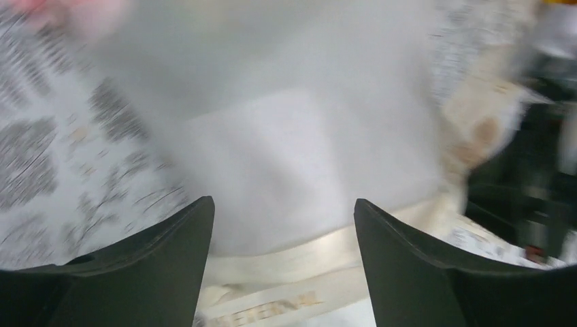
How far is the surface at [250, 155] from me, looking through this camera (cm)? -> about 21.0 cm
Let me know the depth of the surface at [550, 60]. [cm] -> about 13.5 cm
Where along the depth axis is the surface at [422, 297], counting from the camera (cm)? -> about 7.5 cm
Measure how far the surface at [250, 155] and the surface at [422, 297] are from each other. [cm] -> about 15.4 cm
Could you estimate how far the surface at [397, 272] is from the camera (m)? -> about 0.093 m
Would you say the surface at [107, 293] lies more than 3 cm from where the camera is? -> yes
